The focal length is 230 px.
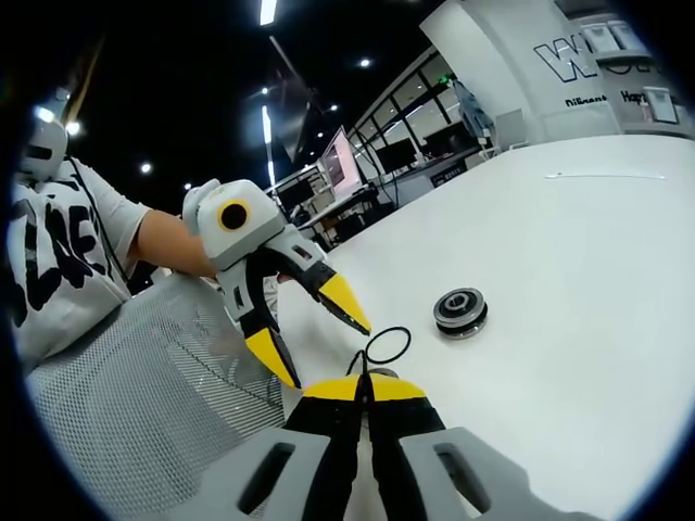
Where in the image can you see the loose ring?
(386,344)

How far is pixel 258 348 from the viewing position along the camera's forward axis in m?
0.143

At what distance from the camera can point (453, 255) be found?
27.7 cm

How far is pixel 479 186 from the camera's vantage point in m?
0.494

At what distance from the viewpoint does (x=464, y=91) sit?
52.71 inches

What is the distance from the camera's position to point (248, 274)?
19.2cm

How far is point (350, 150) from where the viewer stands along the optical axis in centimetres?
69.0

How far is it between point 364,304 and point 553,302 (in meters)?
0.213

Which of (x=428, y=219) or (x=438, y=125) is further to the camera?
(x=438, y=125)

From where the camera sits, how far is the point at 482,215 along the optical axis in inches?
13.41

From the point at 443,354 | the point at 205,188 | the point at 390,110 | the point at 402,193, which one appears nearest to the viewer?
the point at 443,354

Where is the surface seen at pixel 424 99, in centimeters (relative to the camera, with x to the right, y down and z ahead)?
(88.1, -219.7, 231.7)

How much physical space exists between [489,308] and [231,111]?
2.975m

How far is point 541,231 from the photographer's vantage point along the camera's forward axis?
0.673 feet

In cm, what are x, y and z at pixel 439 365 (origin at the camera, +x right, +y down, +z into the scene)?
(5.9, 6.8, 14.5)

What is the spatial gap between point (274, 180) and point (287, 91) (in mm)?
3592

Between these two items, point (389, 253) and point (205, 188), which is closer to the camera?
point (205, 188)

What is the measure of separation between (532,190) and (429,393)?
0.401m
